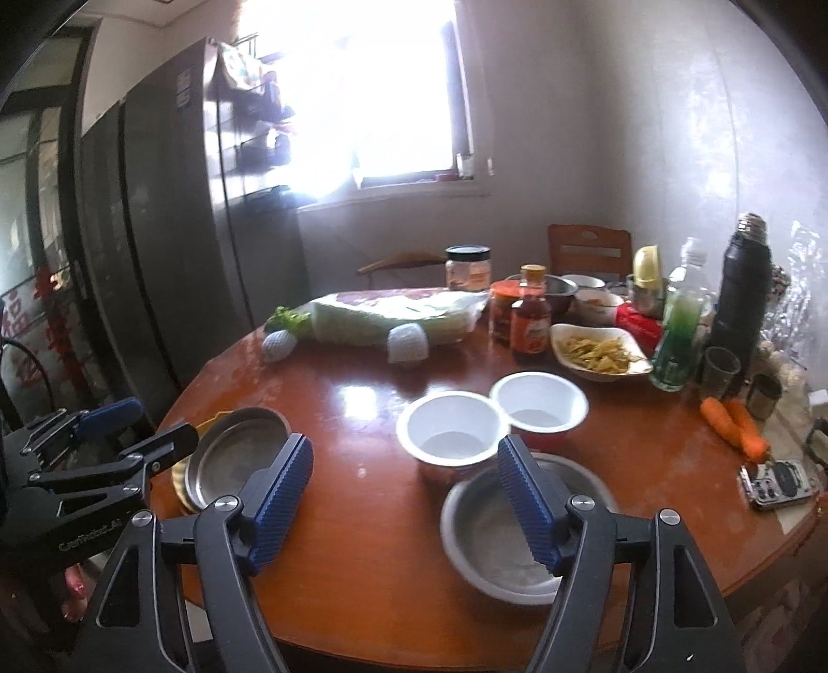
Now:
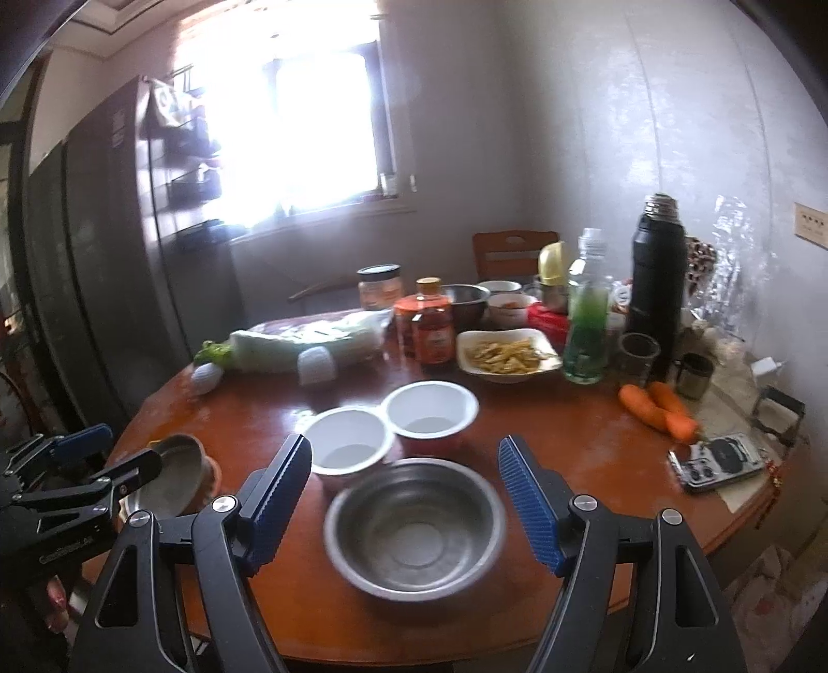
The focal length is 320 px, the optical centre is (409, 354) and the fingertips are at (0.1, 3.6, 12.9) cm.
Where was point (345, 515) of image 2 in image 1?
[461, 507]
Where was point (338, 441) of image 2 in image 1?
[439, 427]
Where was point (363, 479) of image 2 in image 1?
[480, 469]
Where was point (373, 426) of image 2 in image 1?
[483, 415]
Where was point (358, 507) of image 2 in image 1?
[471, 500]
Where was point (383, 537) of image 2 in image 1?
[490, 534]
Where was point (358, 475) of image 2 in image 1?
[475, 465]
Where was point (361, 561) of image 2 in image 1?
[471, 559]
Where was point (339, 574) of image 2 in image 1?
[453, 571]
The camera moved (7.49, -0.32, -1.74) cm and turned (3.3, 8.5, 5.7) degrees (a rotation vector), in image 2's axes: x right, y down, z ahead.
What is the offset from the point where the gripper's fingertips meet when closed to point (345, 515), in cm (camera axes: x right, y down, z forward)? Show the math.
In image 1: (461, 507)
Lens distortion: too large to triangulate
Depth ≈ 24.8 cm
Right of the camera ≈ -5.5 cm
Down from the camera ≈ 13.9 cm
Offset = (right, down, depth) - fingertips = (-5.5, 13.9, 24.8) - (0.1, 3.6, 12.9) = (-5.6, 10.3, 11.9) cm
Would the fingertips close on that exact spot? no
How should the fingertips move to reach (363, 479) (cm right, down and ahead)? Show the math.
In image 1: (480, 469)
Lens distortion: too large to triangulate
Depth ≈ 27.7 cm
Right of the camera ≈ -4.2 cm
Down from the camera ≈ 11.5 cm
Offset = (right, down, depth) - fingertips = (-4.2, 11.5, 27.7) - (0.1, 3.6, 12.9) = (-4.3, 7.9, 14.8) cm
Would the fingertips close on that exact spot? no
